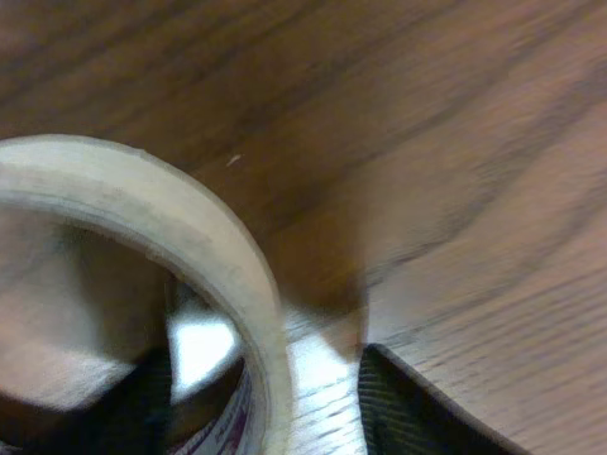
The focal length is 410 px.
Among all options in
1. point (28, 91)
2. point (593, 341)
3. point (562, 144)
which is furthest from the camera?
point (593, 341)

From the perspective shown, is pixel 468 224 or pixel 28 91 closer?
pixel 28 91

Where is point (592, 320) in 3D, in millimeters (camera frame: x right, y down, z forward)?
(72, 23, 110)

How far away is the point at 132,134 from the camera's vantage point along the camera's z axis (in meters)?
0.075

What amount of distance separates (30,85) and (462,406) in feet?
0.411

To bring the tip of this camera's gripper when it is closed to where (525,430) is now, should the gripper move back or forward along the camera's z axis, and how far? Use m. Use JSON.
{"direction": "forward", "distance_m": 0.026}

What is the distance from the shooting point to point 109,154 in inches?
2.93

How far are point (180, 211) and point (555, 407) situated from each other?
114mm

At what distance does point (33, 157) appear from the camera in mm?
68

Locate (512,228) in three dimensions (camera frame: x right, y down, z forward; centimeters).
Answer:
(4.7, 0.0, 9.7)

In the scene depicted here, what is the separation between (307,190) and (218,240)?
2.2 cm

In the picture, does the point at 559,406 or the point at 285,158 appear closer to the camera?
the point at 285,158

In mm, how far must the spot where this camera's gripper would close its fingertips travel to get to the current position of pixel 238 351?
8

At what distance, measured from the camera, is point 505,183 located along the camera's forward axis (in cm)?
9.3

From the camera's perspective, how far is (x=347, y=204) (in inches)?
3.47

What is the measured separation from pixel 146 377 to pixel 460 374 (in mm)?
78

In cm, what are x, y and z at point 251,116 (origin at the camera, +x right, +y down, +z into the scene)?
(-1.0, -2.1, 7.8)

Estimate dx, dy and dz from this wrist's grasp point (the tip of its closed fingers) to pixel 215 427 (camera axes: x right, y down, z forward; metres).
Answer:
(-0.012, 0.015, 0.005)

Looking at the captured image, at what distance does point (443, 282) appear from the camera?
9.9 centimetres

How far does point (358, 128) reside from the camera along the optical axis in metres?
0.083

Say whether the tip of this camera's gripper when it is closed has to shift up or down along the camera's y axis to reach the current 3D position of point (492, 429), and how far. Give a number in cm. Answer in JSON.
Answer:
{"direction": "down", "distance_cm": 2.1}

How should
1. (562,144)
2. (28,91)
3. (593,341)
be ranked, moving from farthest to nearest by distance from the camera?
(593,341) → (562,144) → (28,91)

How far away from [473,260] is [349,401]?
0.152ft

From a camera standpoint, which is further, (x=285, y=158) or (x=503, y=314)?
(x=503, y=314)

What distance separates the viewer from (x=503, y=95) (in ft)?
0.282

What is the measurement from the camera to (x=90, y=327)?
0.088 meters
